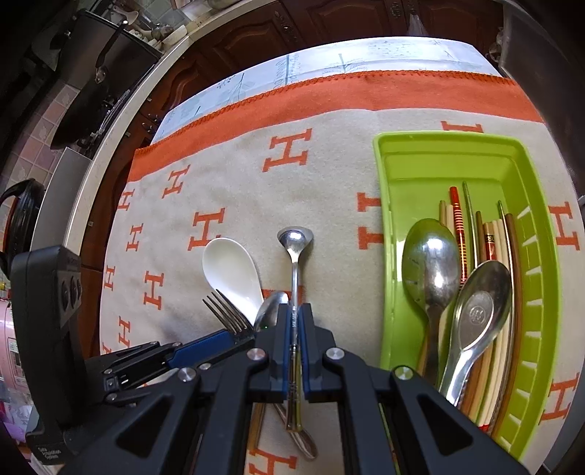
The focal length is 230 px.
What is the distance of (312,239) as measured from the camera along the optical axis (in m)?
0.164

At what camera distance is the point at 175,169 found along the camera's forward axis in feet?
0.900

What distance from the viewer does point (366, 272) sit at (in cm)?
14.4

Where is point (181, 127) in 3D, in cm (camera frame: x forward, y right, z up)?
(32.4, -20.4, 22.6)

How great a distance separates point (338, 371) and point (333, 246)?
0.098 metres

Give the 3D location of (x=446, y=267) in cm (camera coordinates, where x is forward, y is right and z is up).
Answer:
(11.2, 9.3, -0.9)

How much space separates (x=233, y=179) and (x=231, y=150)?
4.4 centimetres

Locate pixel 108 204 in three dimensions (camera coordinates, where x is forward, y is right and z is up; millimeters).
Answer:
(360, -409, 104)

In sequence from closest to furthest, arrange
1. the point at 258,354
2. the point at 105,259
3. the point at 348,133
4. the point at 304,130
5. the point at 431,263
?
the point at 258,354, the point at 431,263, the point at 348,133, the point at 304,130, the point at 105,259

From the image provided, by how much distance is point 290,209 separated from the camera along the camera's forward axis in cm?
18.0

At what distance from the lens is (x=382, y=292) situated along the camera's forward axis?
0.136m

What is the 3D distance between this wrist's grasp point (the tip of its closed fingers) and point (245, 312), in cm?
5.2

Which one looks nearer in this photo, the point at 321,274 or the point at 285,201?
the point at 321,274

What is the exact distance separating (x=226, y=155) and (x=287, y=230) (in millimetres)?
136

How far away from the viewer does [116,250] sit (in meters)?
0.300

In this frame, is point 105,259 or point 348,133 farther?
point 105,259

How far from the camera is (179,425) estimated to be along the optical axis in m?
0.042

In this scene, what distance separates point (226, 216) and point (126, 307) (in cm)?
21.7

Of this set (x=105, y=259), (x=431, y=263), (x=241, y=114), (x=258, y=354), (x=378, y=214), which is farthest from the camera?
(x=105, y=259)

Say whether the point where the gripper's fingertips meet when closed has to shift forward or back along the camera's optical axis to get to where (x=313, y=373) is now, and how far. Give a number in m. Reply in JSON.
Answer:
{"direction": "back", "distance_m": 0.057}

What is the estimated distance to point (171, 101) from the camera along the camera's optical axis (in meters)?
0.473

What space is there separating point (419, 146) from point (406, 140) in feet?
0.036

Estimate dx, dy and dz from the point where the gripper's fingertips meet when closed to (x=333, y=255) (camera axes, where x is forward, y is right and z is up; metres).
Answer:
(0.026, 0.027, 0.034)

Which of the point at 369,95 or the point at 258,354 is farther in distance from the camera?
the point at 369,95

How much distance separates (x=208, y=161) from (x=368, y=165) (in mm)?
187

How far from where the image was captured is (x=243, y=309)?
166 mm

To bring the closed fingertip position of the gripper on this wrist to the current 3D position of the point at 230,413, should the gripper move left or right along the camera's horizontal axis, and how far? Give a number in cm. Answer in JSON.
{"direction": "left", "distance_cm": 1.9}
